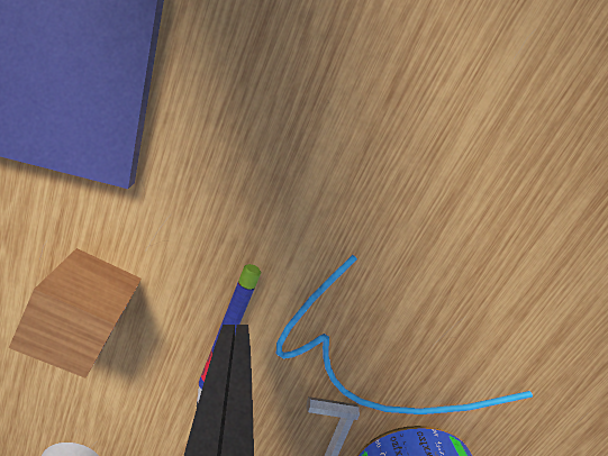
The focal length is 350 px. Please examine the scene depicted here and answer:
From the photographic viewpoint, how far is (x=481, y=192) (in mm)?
188

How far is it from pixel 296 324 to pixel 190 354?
6.8 centimetres

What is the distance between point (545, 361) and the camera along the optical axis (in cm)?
24.3

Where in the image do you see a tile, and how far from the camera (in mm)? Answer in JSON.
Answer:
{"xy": [32, 45], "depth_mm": 125}

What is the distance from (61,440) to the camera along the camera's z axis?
0.23 metres

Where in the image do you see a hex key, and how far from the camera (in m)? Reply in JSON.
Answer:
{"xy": [337, 436], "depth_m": 0.244}

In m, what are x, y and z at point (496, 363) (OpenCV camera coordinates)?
(0.119, 0.084, 0.240)

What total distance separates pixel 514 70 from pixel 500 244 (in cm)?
9.0

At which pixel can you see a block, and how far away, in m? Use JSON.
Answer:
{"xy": [74, 312], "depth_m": 0.147}

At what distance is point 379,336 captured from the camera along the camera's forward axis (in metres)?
0.22

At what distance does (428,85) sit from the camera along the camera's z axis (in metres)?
0.16

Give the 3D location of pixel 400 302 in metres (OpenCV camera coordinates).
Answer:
(0.055, 0.042, 0.212)

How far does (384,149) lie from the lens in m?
0.17

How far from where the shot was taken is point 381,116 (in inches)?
6.50

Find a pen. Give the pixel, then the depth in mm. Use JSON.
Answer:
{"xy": [235, 308], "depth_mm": 189}

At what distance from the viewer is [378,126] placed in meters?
0.17
